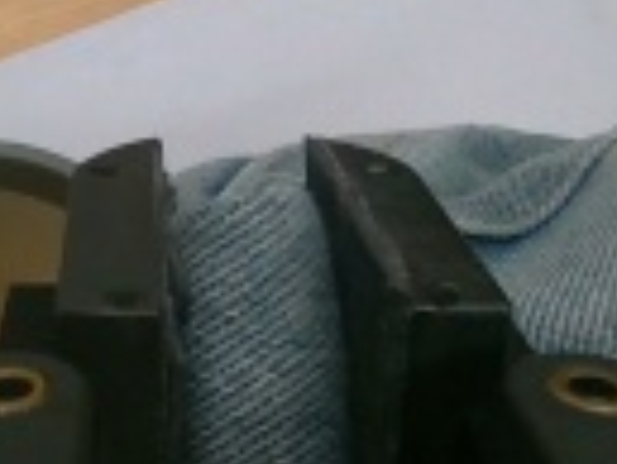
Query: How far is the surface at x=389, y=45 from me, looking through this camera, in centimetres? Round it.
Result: 39 cm
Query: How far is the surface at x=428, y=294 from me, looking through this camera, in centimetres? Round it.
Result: 8 cm
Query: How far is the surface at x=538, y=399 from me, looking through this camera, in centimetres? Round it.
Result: 8 cm
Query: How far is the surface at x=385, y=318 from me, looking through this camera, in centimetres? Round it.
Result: 8 cm
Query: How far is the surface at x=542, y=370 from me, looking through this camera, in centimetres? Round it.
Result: 8 cm
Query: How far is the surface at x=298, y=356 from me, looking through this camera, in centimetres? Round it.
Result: 9 cm
